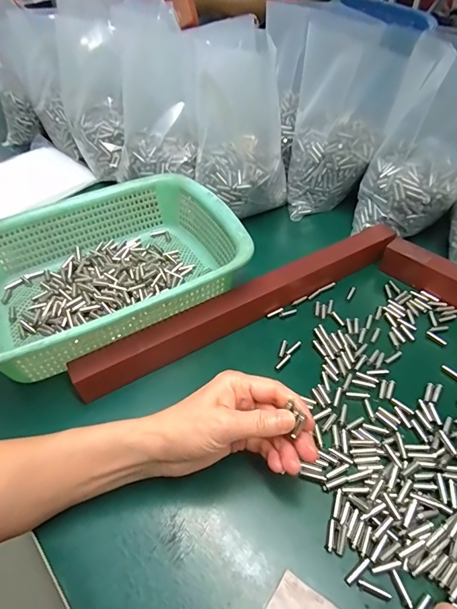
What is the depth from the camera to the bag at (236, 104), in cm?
50.9
